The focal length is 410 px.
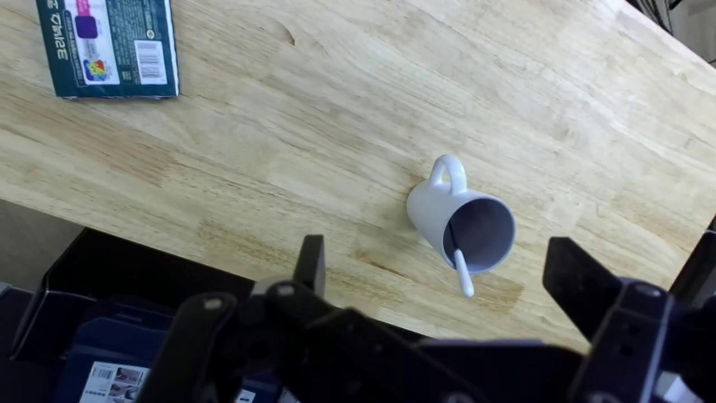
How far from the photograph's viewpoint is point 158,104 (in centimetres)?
43.4

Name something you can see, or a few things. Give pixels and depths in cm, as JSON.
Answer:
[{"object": "spoon", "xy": [464, 275], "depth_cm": 40.0}, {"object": "mug", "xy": [432, 209], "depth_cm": 44.5}]

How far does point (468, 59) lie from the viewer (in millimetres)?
499

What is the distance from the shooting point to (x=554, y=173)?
1.864ft

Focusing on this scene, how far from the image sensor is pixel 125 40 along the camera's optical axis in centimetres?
38.7

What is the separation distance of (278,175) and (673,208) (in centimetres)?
59.9

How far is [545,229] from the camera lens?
0.589 metres

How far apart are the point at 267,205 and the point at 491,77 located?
12.51 inches

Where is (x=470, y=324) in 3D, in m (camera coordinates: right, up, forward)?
(0.162, -0.178, 0.603)

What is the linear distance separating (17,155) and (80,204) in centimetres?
7.4

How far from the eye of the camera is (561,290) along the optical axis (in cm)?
14.7

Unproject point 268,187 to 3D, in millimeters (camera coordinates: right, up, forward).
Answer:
(-108, 19, 484)

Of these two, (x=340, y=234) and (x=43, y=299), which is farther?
(x=43, y=299)

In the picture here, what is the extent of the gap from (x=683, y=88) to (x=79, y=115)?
0.765 meters

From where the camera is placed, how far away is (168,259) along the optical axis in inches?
40.50

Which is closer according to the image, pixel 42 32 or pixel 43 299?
pixel 42 32

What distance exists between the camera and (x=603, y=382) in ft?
0.240

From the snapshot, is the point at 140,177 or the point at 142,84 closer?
the point at 142,84
